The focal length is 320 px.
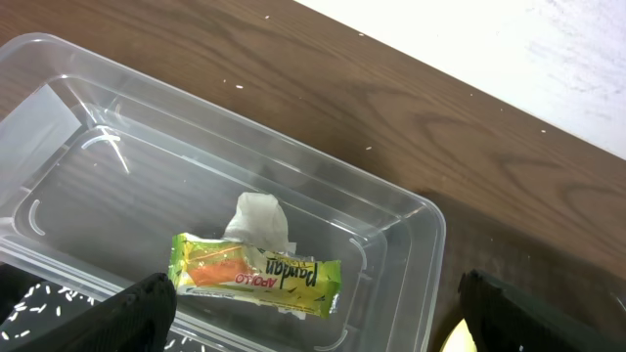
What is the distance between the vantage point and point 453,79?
0.448 meters

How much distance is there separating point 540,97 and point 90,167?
53.9 cm

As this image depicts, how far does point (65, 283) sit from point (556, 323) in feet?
1.016

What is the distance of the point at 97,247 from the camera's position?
264 millimetres

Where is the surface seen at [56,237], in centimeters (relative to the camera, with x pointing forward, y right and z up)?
(26.0, -21.5, -5.0)

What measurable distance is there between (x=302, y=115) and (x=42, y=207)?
0.257 metres

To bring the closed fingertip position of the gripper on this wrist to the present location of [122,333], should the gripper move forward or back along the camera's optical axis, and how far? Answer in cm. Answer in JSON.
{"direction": "back", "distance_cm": 2.4}

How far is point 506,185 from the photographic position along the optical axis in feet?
1.269

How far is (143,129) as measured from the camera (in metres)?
0.307

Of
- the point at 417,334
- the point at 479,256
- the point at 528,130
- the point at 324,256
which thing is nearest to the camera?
the point at 417,334

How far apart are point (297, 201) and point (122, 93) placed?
0.570 feet

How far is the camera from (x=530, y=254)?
0.352 m

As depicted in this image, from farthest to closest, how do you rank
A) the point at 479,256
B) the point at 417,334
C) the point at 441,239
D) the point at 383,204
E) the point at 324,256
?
the point at 479,256 > the point at 324,256 > the point at 383,204 > the point at 441,239 > the point at 417,334

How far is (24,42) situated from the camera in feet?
0.709

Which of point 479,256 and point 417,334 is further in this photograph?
point 479,256

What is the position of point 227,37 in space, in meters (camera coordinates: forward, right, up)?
(0.392, -0.110, 0.173)

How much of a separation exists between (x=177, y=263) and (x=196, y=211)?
5.7 centimetres

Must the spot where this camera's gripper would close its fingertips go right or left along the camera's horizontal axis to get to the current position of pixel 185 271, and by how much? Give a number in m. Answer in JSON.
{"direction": "left", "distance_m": 0.102}

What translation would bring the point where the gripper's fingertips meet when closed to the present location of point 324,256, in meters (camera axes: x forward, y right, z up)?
(0.205, 0.009, -0.042)

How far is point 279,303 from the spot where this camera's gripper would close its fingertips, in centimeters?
16.5

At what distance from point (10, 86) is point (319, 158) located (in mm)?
222

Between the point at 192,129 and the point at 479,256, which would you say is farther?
the point at 479,256

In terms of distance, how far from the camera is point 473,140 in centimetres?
40.7

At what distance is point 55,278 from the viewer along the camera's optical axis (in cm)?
24.5

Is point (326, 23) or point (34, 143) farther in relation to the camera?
point (326, 23)

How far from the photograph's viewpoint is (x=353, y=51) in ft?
1.406

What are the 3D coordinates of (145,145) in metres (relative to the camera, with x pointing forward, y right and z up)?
(0.309, -0.167, 0.031)
